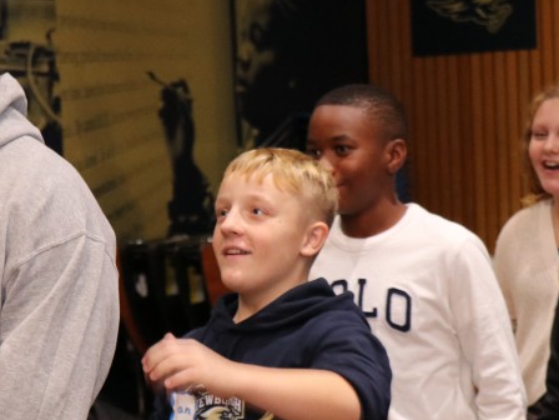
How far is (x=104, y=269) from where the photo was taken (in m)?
2.45

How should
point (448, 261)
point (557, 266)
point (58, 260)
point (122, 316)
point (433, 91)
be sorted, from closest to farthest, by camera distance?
point (58, 260) < point (448, 261) < point (557, 266) < point (122, 316) < point (433, 91)

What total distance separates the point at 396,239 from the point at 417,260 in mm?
74

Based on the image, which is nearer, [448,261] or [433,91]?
[448,261]

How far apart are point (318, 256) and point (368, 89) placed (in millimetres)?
372

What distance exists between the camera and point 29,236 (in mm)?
2384

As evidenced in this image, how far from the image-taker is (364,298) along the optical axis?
3.24 m

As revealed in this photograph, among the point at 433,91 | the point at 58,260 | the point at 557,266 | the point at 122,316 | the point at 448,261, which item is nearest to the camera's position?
the point at 58,260

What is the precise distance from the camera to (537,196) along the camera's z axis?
4.03 metres

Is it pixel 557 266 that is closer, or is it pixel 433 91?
pixel 557 266

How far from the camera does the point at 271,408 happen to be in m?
2.30

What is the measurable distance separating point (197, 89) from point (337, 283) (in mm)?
7199

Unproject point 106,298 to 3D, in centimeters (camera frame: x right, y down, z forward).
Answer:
(-26, 13, 244)

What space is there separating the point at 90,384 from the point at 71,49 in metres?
7.21

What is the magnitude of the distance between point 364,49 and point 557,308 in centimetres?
875

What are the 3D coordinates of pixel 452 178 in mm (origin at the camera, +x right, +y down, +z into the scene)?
(1207, -221, 11361)

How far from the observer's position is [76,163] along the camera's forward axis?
9.36 metres

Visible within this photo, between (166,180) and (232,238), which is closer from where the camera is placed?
(232,238)

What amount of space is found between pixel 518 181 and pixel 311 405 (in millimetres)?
8757

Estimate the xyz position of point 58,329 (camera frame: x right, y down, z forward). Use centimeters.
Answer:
(-33, 18, 235)

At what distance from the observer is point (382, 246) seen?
328cm

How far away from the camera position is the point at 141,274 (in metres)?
8.95

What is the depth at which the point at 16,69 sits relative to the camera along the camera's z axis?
29.7ft
